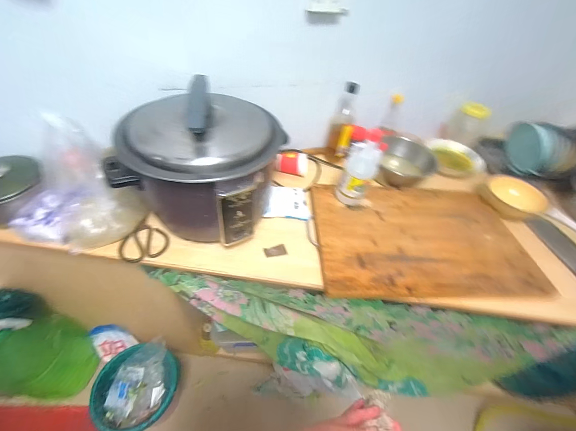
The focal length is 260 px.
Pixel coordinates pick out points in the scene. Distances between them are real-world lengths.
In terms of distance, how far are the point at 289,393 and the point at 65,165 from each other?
1135 millimetres

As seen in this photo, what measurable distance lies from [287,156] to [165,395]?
3.024 ft

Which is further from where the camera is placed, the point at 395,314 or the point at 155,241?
the point at 395,314

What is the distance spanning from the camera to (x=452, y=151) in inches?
38.38

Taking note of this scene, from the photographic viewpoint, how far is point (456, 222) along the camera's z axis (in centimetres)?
76.6

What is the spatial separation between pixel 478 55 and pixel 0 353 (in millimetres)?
2511

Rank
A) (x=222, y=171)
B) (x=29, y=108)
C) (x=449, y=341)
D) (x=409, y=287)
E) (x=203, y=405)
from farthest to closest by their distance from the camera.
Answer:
(x=203, y=405), (x=449, y=341), (x=29, y=108), (x=409, y=287), (x=222, y=171)

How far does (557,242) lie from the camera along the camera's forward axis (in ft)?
2.591

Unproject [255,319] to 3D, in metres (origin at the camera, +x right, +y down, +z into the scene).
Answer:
(-0.087, 0.283, 0.711)

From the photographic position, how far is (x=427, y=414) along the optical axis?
1.156m

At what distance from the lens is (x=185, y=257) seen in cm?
63.4

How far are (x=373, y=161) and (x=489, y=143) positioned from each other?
3.118 feet

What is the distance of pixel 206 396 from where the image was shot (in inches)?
44.53

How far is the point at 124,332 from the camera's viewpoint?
1.086 meters

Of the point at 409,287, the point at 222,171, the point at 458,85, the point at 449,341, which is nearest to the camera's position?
the point at 222,171

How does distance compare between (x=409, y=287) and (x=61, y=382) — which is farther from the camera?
(x=61, y=382)

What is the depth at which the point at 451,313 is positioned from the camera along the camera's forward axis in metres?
0.687

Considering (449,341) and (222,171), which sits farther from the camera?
(449,341)

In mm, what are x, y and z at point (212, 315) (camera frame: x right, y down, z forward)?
(-212, 284, 743)

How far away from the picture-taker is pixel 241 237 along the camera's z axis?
0.613 m

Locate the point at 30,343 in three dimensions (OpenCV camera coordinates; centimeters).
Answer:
(-84.5, 42.1, 85.9)

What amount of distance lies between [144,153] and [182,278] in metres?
0.362

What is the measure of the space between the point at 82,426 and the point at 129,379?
13.15 inches
